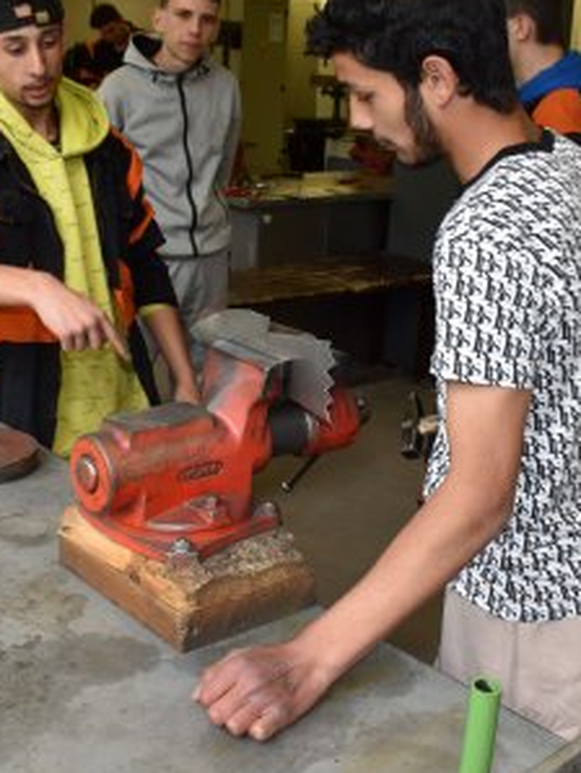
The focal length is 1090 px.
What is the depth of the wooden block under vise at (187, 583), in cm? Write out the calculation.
Edges: (59, 560), (316, 586)
Actual size ≈ 24.1 cm
Apparent size = √((316 − 59)² + (586 − 560)²) = 258 px
Depth = focal length × actual size ÷ apparent size = 1090 × 24.1 ÷ 258 = 101.8 cm
